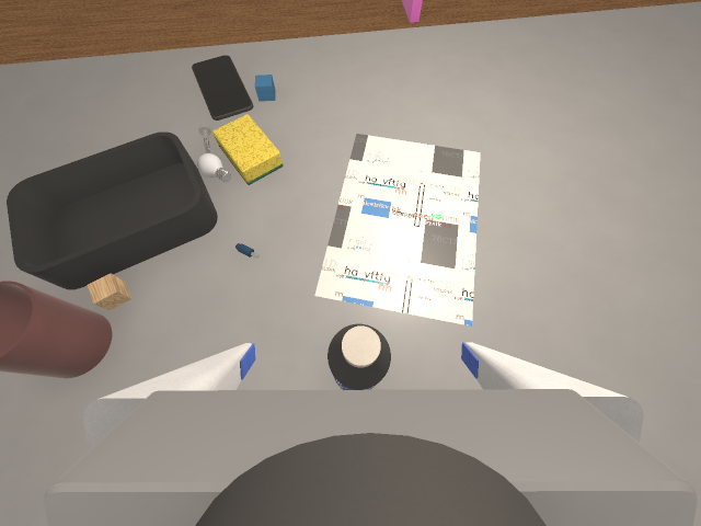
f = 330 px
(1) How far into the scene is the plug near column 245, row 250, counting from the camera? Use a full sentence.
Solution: From the lens, the plug near column 245, row 250 is about 453 mm away.
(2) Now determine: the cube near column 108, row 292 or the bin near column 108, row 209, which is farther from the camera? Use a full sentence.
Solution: Between the cube near column 108, row 292 and the bin near column 108, row 209, the greater distance from the camera belongs to the bin.
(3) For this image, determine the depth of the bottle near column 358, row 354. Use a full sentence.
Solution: From the lens, the bottle near column 358, row 354 is about 247 mm away.
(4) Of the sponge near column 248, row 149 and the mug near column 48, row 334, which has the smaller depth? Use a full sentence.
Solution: Between the sponge near column 248, row 149 and the mug near column 48, row 334, the lens is nearest to the mug.
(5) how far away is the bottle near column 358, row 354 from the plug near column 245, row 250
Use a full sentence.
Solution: The distance of the plug near column 245, row 250 from the bottle near column 358, row 354 is about 270 mm.
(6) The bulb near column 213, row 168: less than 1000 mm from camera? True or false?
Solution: True
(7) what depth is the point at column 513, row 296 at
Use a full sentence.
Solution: The z-distance from the camera to the point at column 513, row 296 is 441 mm.
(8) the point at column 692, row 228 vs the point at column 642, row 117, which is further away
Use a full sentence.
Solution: Of the point at column 692, row 228 and the point at column 642, row 117, the one with the larger depth is the point at column 642, row 117.
